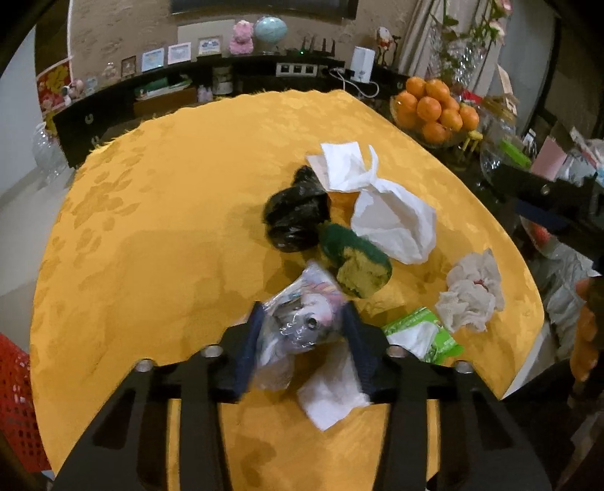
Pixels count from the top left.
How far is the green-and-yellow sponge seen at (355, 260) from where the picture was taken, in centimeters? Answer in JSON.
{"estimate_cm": 15.0}
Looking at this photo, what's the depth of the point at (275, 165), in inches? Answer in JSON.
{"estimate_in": 10.3}
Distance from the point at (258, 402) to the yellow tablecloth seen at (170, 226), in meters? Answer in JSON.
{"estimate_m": 0.161}
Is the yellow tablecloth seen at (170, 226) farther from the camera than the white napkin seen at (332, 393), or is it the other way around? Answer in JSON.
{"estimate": "yellow tablecloth"}
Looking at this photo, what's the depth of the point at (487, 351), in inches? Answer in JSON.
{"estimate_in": 5.6}
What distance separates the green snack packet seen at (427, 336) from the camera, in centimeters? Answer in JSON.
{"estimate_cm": 11.4}
